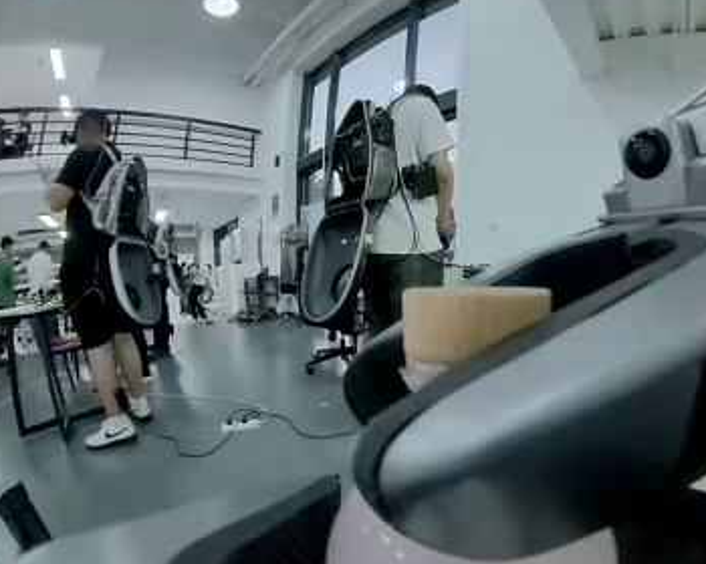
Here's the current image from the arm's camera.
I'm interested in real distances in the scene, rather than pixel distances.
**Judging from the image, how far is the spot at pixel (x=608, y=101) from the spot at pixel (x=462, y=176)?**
Estimated: 1.43 meters.

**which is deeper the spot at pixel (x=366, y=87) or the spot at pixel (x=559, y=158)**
Farther: the spot at pixel (x=366, y=87)

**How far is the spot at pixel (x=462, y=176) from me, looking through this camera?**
Estimated at 2.74 meters.

